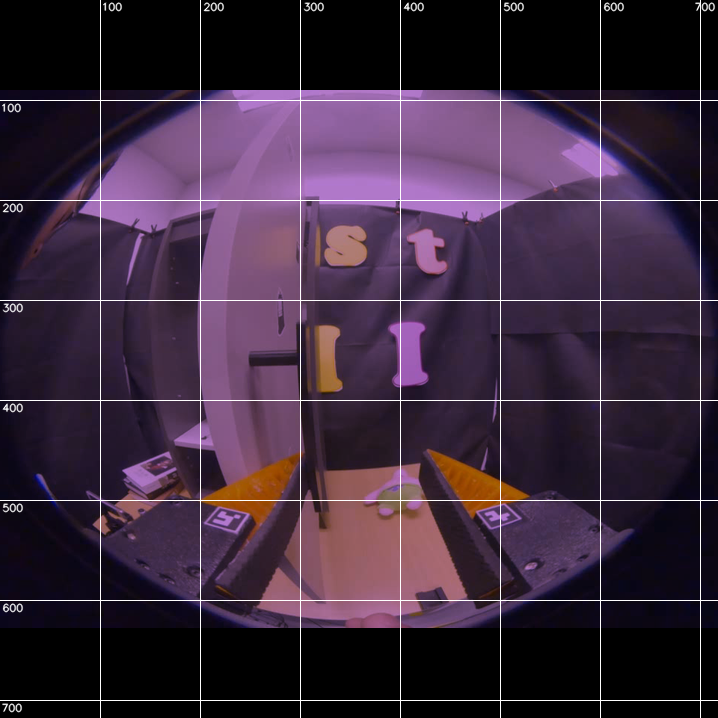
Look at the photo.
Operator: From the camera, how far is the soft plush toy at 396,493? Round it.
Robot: ~18 inches
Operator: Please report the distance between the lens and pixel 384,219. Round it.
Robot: ~32 inches
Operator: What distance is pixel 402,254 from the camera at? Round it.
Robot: ~32 inches
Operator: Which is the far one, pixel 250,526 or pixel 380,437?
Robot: pixel 380,437
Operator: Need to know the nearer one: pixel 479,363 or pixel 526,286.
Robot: pixel 526,286
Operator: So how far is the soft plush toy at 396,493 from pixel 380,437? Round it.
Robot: ~14 inches
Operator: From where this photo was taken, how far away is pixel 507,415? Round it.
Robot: ~30 inches
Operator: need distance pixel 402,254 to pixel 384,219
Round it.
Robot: ~8 inches
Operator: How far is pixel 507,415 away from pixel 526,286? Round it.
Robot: ~21 inches
